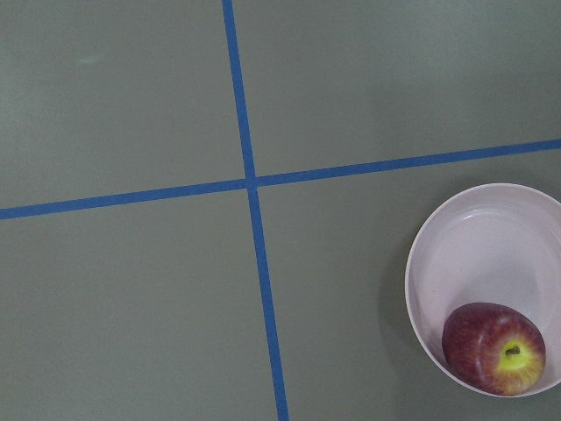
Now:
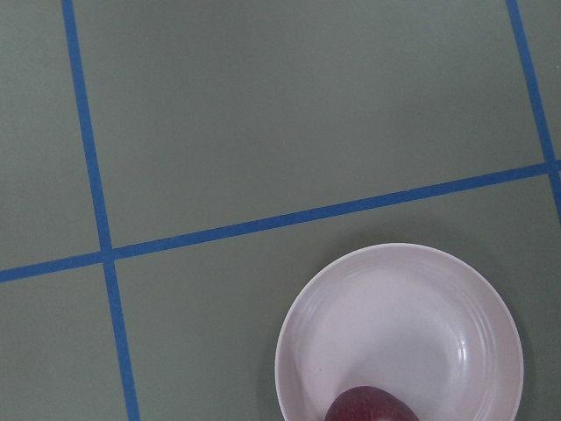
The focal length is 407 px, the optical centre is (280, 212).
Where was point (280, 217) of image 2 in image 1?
[400, 160]
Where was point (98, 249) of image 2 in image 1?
[243, 176]
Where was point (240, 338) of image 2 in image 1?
[364, 262]
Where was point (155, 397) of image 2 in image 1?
[289, 309]
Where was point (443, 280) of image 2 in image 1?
[537, 220]
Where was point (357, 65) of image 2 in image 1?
[466, 40]
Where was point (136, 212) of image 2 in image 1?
[277, 147]
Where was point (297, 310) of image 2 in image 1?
[422, 234]
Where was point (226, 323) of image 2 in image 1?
[353, 247]
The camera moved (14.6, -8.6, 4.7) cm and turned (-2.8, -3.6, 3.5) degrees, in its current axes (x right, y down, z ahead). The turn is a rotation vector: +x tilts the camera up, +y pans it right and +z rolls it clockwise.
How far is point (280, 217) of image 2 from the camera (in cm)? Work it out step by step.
Same point in image 1: (400, 160)
Lens distortion: small
With the camera's turn undone = (400, 160) rotated by (2.8, 3.6, -3.5) degrees = (425, 130)
Disparity in x = 425 - 280 = 145 px
Pixels from centre = 425 - 280 = 145 px
Depth = (focal length · move right - pixels from centre · move ahead) / disparity = (407 · 14.6 - 145 · 4.7) / 145 = (5942.2 - 681.5) / 145 = 5260.7 / 145 = 36.3 cm
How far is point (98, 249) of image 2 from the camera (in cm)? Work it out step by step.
Same point in image 1: (243, 176)
Lens distortion: small
With the camera's turn undone = (243, 176) rotated by (2.8, 3.6, -3.5) degrees = (266, 158)
Disparity in x = 266 - 98 = 168 px
Pixels from centre = 266 - 280 = -14 px
Depth = (focal length · move right - pixels from centre · move ahead) / disparity = (407 · 14.6 - (-14) · 4.7) / 168 = (5942.2 - (-65.8)) / 168 = 6008 / 168 = 35.8 cm
